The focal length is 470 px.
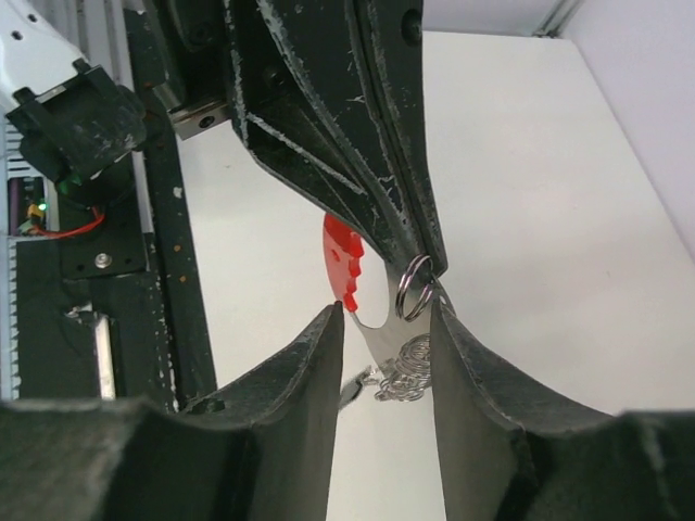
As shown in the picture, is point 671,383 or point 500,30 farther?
point 500,30

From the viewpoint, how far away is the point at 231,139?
0.566 metres

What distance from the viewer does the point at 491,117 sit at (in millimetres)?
690

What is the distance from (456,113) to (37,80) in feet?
1.660

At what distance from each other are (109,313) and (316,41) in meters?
0.414

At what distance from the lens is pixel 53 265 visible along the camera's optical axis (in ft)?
1.499

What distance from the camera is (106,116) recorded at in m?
0.389

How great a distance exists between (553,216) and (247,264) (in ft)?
1.393

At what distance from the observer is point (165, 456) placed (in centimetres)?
3.8

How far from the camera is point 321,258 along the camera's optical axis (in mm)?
531

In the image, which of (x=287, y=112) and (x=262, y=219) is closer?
(x=287, y=112)

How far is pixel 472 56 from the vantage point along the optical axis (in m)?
0.738

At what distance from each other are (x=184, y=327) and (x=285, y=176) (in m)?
0.341

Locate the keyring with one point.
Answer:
(382, 326)

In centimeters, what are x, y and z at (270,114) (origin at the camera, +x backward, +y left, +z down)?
(-15.2, 2.4, -4.7)

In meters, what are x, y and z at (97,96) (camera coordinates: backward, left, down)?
(-0.382, 0.194, -0.128)

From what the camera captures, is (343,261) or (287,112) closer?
(287,112)

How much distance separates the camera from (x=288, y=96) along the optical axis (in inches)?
5.89
